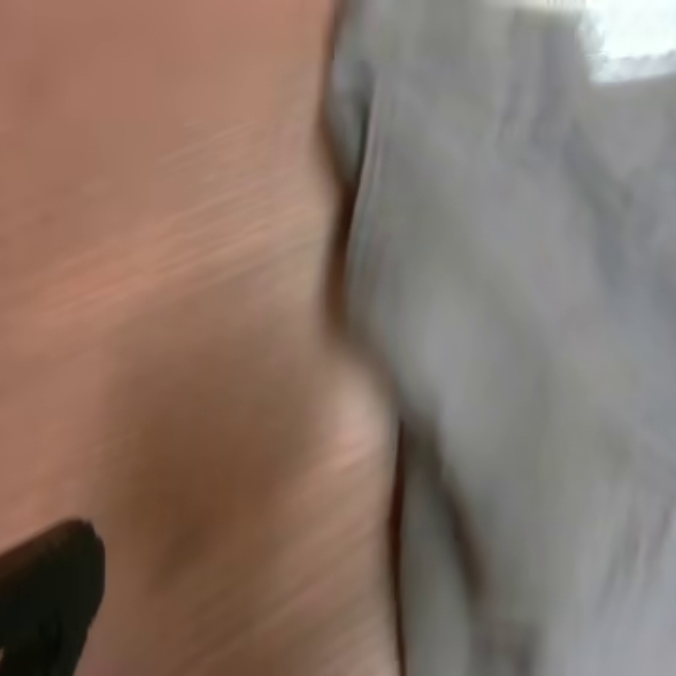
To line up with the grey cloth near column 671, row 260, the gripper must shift right.
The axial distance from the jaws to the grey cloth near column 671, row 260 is 17.8cm.
